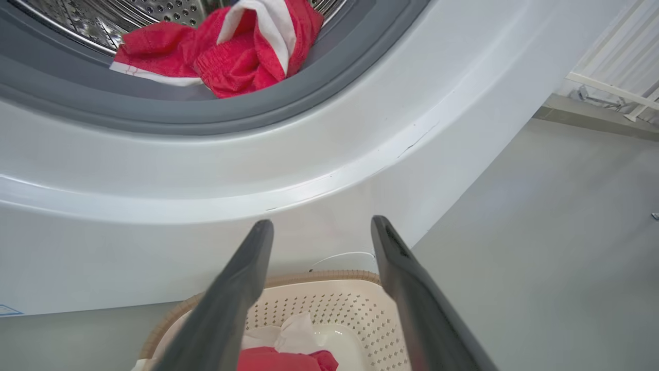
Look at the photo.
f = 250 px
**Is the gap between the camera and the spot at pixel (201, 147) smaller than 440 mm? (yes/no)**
Yes

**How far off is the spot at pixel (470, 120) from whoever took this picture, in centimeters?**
Around 19.3 cm

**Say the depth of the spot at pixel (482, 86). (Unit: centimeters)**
Around 17.3 cm

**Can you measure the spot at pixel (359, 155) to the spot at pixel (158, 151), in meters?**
Around 0.149 m

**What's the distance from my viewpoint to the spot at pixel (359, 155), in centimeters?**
Around 21.3 cm

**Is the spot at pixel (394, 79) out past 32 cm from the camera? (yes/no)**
No

